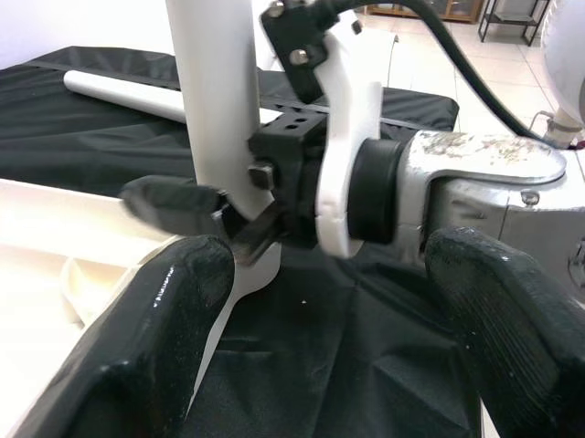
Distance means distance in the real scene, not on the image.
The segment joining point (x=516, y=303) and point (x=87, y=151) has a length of 0.437 meters.
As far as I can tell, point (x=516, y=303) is 0.064 meters from the camera.
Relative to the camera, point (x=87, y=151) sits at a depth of 0.399 meters.
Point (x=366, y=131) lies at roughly 0.162 meters from the camera.
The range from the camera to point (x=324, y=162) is 0.154 meters.
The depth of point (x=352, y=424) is 0.209 meters.
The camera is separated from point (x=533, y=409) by 0.060 meters.
